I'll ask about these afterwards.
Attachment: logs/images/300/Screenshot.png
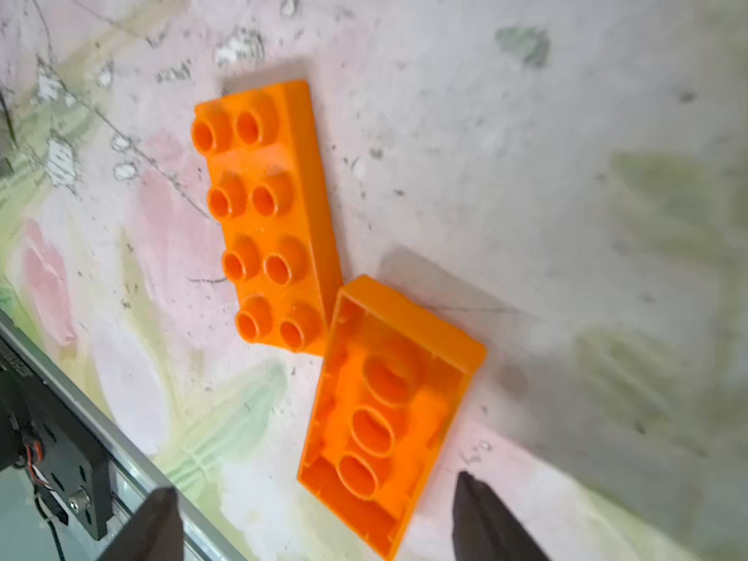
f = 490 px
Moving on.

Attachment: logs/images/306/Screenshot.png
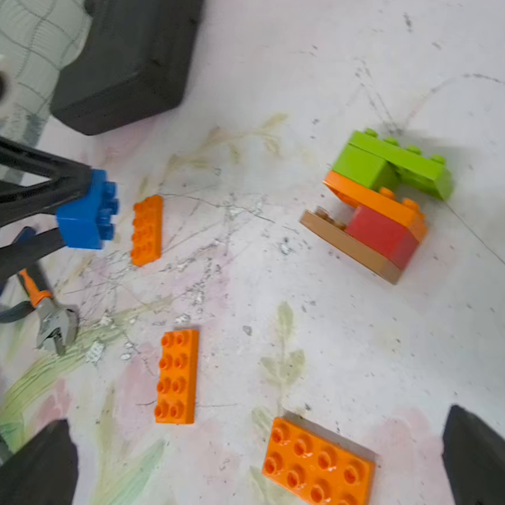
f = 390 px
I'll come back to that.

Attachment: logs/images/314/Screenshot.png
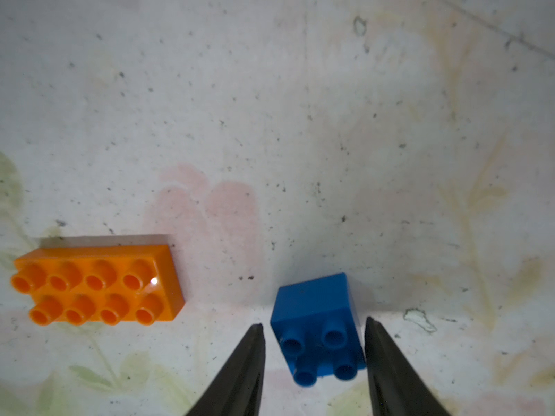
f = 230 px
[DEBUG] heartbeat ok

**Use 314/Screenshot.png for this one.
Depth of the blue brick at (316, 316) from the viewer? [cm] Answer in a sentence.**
Looking through the camera, the blue brick at (316, 316) is about 8.6 cm away.

